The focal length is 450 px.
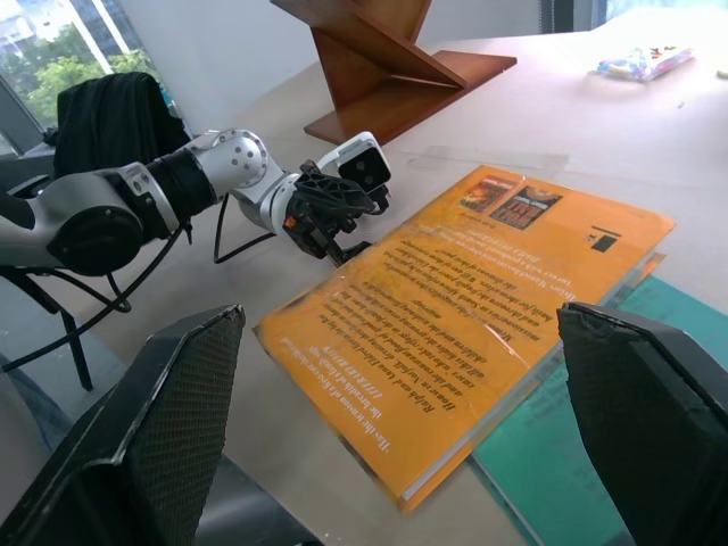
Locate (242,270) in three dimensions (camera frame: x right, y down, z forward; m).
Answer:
(-0.115, -0.002, 0.455)

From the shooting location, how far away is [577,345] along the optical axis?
0.091 metres

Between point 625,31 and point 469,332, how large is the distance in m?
0.528

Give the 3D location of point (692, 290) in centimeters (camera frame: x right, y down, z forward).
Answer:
(22.1, 1.2, 28.9)

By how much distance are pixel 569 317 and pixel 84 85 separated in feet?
3.966

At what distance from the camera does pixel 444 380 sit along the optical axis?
242 mm

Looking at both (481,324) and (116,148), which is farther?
(116,148)

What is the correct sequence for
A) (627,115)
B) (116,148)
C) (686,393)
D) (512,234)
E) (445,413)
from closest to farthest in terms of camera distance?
(686,393) < (445,413) < (512,234) < (627,115) < (116,148)

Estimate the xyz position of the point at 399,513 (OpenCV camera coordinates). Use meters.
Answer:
(0.024, 0.134, 0.247)

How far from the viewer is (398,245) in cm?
33.8

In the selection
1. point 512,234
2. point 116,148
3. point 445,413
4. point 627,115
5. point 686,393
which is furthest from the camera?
point 116,148

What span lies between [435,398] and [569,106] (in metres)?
0.422

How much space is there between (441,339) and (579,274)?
0.306 ft

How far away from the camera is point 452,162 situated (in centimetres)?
48.9

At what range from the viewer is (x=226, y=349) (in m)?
0.092

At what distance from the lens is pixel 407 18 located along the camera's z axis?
543 mm

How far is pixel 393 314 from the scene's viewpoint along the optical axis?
28.8 centimetres

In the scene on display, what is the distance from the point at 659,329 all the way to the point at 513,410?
190 millimetres

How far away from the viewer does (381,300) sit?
0.300 meters

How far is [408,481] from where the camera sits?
0.206 m

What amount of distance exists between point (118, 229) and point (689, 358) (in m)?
0.372

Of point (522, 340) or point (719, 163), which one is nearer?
point (522, 340)

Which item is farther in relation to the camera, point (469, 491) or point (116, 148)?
point (116, 148)
